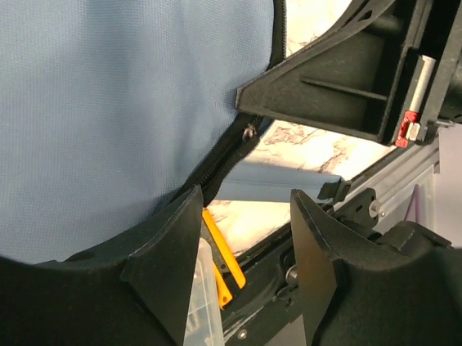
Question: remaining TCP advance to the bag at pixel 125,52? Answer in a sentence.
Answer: The fingertips would come level with the bag at pixel 125,52 after a forward move of 0.068 m.

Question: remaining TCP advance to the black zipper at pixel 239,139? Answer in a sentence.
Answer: The fingertips would come level with the black zipper at pixel 239,139 after a forward move of 0.039 m.

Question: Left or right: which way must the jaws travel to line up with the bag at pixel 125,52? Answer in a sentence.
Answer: In the photo, the bag at pixel 125,52 is found to the left of the gripper.

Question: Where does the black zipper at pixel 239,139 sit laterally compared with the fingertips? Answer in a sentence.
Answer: The lateral move that lines the hand up with the black zipper at pixel 239,139 is 0.004 m left.

